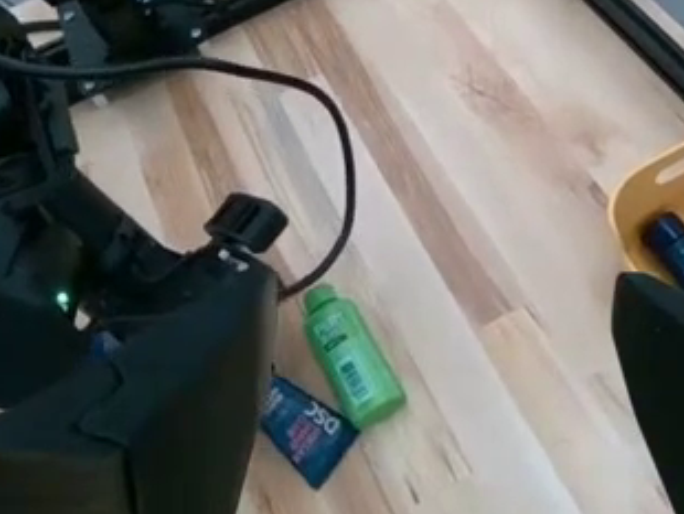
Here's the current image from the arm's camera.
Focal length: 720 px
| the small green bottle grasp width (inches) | 1.4 |
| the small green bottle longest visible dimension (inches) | 3.9 |
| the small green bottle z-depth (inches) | 18.1 |
